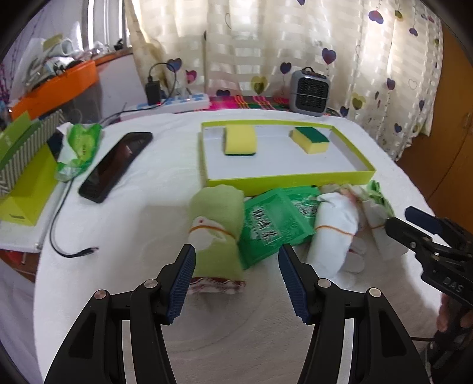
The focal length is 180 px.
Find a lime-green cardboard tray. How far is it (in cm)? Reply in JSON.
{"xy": [252, 185], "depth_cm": 21.0}
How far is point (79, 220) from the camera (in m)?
0.19
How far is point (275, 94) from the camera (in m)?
0.54
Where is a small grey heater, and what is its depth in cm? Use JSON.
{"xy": [309, 87], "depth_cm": 40.0}
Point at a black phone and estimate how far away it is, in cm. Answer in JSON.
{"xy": [105, 175], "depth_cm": 23.4}
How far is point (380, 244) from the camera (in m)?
0.17
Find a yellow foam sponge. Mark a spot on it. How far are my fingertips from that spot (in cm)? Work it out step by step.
Where the fingertips would meet: pixel (235, 247), depth ≈ 13.1 cm
Yellow foam sponge: pixel (240, 140), depth ≈ 26.3 cm
Forward = object depth - fingertip depth = 26.3 - 13.1 = 13.2 cm
Right of the fingertips ≈ 0.7 cm
Down from the fingertips ≈ -12.4 cm
Distance = sqrt(forward^2 + right^2 + down^2) = sqrt(13.2^2 + 0.7^2 + (-12.4)^2) = 18.1 cm
